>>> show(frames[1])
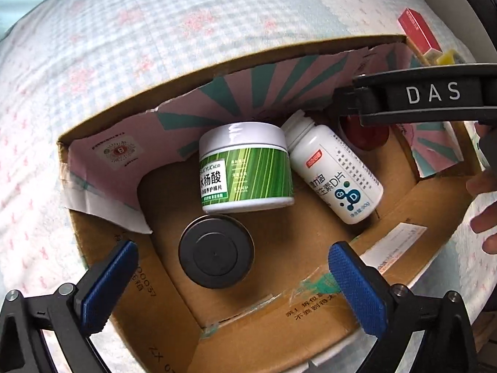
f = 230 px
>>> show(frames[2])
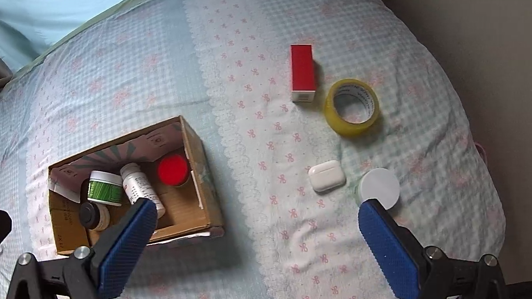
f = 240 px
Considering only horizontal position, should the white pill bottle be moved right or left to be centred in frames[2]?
Right
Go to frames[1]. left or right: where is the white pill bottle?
Right
